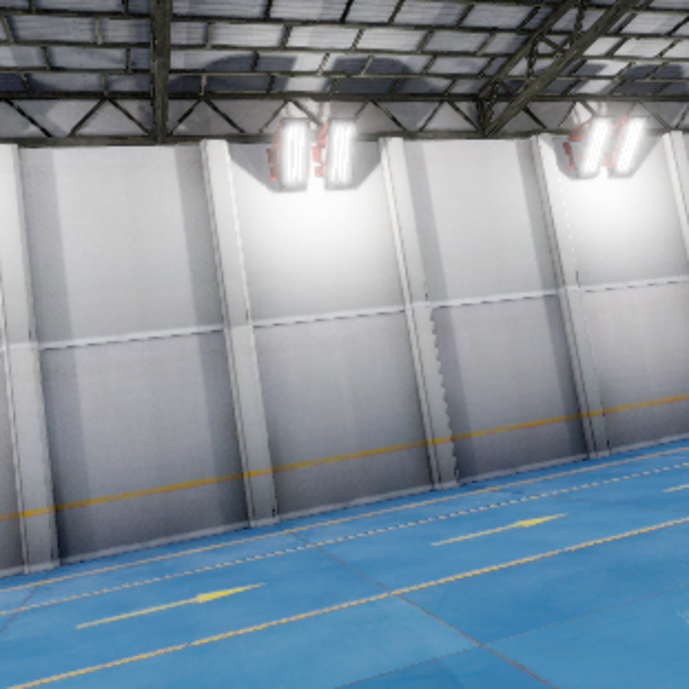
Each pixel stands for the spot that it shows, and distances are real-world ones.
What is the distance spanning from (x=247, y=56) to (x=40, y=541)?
993cm

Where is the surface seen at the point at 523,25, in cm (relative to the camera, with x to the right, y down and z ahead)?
(369, -650, 1406)

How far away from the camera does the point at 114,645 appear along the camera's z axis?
23.3 feet

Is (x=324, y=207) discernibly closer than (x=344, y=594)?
No

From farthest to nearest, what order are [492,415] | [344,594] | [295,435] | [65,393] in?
[492,415], [295,435], [65,393], [344,594]

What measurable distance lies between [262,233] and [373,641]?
10.8 metres

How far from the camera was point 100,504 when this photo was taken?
45.2 ft

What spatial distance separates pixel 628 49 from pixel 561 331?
6695mm

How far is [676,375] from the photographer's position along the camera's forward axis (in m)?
17.5

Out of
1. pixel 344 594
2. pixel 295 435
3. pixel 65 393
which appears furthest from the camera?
pixel 295 435

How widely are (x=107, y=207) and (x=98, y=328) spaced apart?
2479mm

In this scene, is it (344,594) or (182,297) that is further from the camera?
(182,297)

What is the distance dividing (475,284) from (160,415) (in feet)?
24.7

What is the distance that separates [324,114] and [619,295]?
8.48 metres

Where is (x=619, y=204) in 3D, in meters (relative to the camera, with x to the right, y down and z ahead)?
(7.14, -3.62, 17.75)

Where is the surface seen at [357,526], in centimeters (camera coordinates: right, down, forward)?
(27, 306, 1207)

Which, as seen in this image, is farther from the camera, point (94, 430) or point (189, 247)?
point (189, 247)

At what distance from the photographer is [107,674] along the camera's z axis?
6.19m

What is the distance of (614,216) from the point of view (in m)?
17.7

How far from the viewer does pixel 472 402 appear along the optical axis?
629 inches

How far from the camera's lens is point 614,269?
17.4 metres

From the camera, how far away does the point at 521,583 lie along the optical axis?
6.67 meters

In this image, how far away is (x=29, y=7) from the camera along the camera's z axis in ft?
38.6
